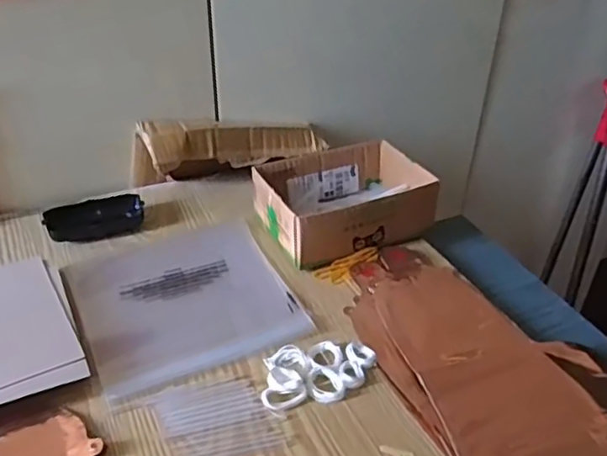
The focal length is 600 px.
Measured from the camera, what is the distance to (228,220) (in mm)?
736

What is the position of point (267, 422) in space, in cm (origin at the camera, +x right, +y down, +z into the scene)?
(-3.0, 16.2, 50.2)

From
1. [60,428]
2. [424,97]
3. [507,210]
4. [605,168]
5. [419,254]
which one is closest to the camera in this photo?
[60,428]

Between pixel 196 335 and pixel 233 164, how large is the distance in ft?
0.940

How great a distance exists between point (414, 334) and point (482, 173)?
0.934m

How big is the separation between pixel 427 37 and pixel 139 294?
2.007 feet

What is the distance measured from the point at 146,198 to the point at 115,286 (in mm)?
169

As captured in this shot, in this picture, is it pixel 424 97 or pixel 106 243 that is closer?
pixel 106 243

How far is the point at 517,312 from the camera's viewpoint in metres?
0.673

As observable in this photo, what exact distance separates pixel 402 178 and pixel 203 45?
0.992ft

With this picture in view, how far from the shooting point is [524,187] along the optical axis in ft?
4.365

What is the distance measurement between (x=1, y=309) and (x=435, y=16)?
0.731 meters

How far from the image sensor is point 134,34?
2.389ft

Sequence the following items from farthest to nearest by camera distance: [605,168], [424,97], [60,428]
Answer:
[605,168] > [424,97] > [60,428]

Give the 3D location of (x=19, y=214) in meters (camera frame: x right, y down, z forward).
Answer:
(-0.353, -0.017, 0.751)

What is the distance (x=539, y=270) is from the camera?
1.379m

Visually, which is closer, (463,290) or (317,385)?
(317,385)

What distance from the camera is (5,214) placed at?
2.436 feet

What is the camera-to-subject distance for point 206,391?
0.528 metres

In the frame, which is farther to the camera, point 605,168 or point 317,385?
point 605,168

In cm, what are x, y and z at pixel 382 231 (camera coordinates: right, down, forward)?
(9.0, 0.4, 68.4)

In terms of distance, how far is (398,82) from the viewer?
0.990 meters

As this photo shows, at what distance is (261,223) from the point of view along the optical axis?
2.368 ft
